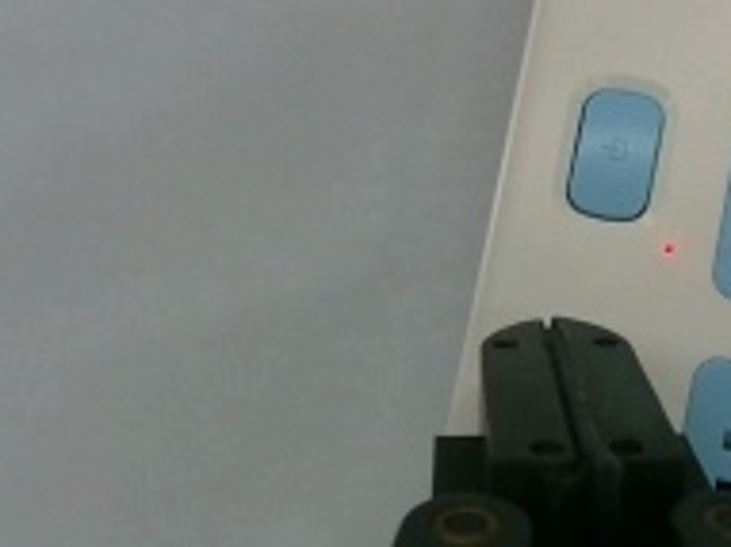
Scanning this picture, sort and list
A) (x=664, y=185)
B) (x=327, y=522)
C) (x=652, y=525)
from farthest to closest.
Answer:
(x=327, y=522), (x=664, y=185), (x=652, y=525)

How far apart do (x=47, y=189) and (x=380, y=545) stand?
0.090 meters

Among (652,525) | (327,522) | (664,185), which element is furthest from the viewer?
(327,522)

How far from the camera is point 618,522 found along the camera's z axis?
72mm

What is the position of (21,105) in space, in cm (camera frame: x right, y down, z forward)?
(-6.4, -3.1, 16.9)

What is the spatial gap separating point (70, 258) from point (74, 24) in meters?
0.045

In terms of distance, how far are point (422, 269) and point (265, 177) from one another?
0.034m

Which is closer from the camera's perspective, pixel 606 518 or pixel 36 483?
pixel 606 518

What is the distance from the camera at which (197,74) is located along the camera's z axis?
162 mm

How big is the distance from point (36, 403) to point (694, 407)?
11.6 cm

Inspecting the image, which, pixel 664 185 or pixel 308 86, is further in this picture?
pixel 308 86

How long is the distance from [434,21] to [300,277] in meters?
0.052

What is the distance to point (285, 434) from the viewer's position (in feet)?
0.485

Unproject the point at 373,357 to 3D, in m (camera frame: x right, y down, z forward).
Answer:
(0.002, 0.015, 0.147)

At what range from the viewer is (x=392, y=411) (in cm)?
14.4

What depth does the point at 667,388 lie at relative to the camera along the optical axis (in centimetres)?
10.7

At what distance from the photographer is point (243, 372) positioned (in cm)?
15.1

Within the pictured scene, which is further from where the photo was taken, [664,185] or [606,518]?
[664,185]

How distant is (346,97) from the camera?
15.5cm

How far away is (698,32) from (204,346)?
0.318 ft

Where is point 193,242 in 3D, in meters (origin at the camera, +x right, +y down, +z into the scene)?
(-0.030, -0.005, 0.157)

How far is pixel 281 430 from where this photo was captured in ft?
0.486

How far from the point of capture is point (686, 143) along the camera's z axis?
11.1 centimetres
